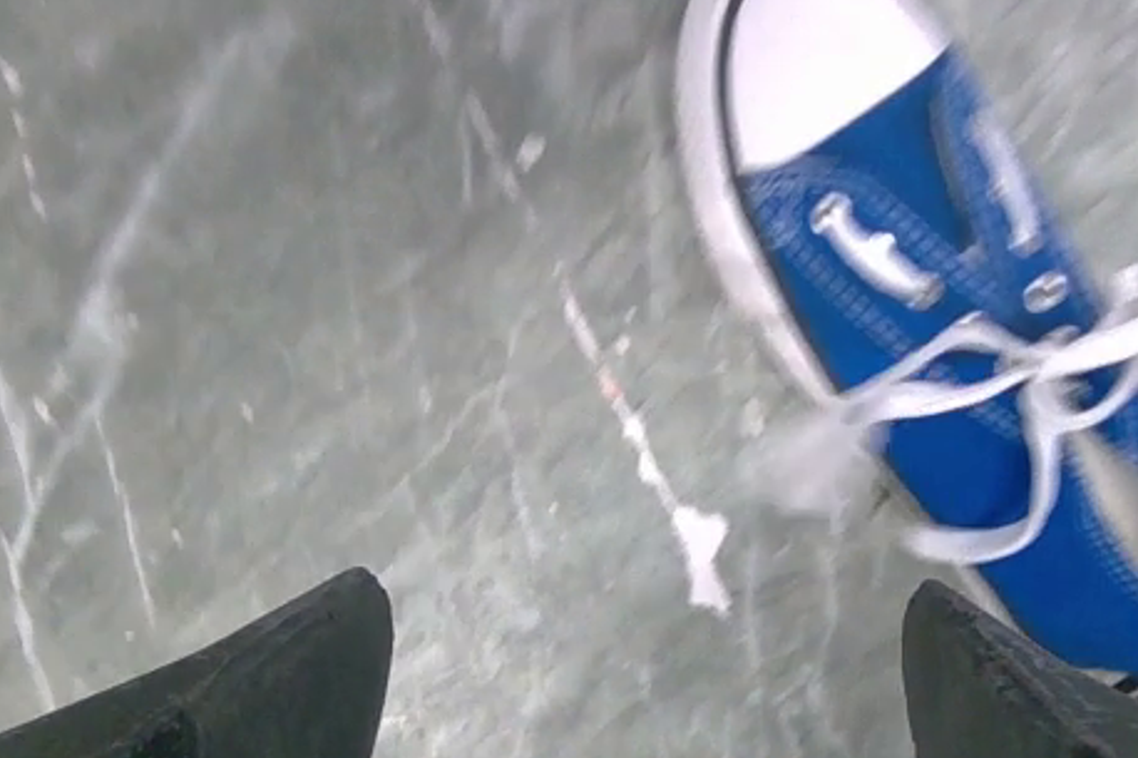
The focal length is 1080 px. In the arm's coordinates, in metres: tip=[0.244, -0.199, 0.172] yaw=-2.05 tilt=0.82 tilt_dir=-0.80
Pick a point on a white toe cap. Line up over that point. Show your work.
White toe cap: pixel (833, 36)
Going straight down, the gripper lands at: (481, 447)
Gap right in the image ≈ 0.086 m
Gap up in the image ≈ 0.111 m
Image right, in the arm's axes = (cos(yaw), sin(yaw)) = (cos(-2.05), sin(-2.05)) = (-0.461, -0.887)
Image up, in the arm's axes = (-sin(yaw), cos(yaw)) = (0.887, -0.461)
Move = gap right * image right + gap up * image up = 0.086 * (-0.461, -0.887) + 0.111 * (0.887, -0.461) = (0.059, -0.127) m
New position = tip + move = (0.244, -0.199) + (0.059, -0.127) = (0.303, -0.326) m
Length of the move = sqrt(0.059^2 + (-0.127)^2) = 0.140 m
Already lined up (within 0.02 m)? 0.140 >= 0.02, so no
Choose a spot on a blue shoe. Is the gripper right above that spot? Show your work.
Blue shoe: pixel (905, 279)
Going straight down, the gripper lands at: (481, 447)
Gap right in the image ≈ 0.111 m
Gap up in the image ≈ 0.049 m
Image right, in the arm's axes = (cos(yaw), sin(yaw)) = (cos(-2.05), sin(-2.05)) = (-0.461, -0.887)
Image up, in the arm's axes = (-sin(yaw), cos(yaw)) = (0.887, -0.461)
Move = gap right * image right + gap up * image up = 0.111 * (-0.461, -0.887) + 0.049 * (0.887, -0.461) = (-0.008, -0.121) m
New position = tip + move = (0.244, -0.199) + (-0.008, -0.121) = (0.236, -0.320) m
Length of the move = sqrt((-0.008)^2 + (-0.121)^2) = 0.121 m
Lined up (within 0.02 m)? 0.121 >= 0.02, so no
